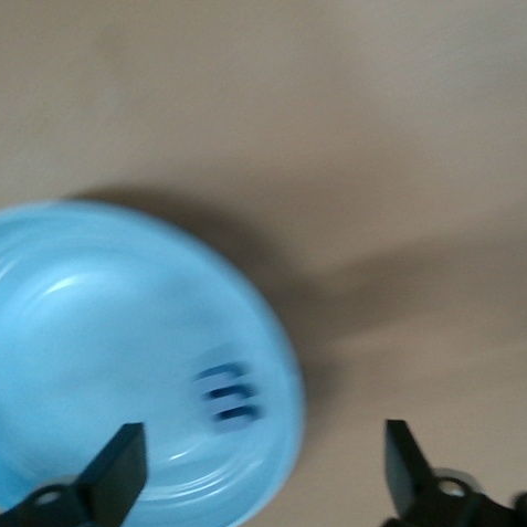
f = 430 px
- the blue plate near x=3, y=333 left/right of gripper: Left.
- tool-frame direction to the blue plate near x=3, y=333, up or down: Up.
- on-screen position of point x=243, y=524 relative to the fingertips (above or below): Below.
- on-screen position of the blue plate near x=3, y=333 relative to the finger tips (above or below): Above.
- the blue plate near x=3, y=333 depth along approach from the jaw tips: 2.2in.
